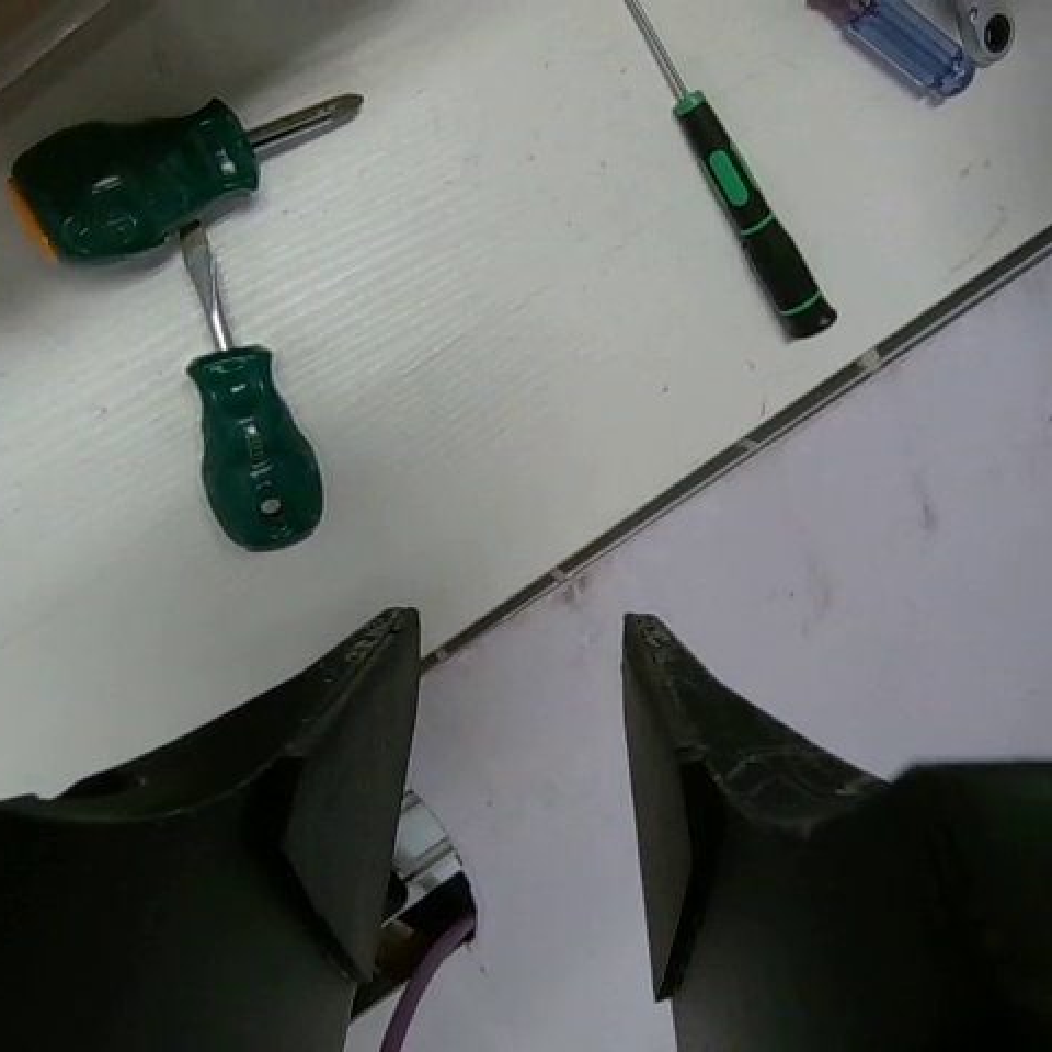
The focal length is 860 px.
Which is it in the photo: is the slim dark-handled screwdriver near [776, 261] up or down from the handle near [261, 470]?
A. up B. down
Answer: A
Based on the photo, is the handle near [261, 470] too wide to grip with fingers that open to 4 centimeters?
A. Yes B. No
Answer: B
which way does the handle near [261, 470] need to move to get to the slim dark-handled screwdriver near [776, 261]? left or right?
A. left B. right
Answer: B
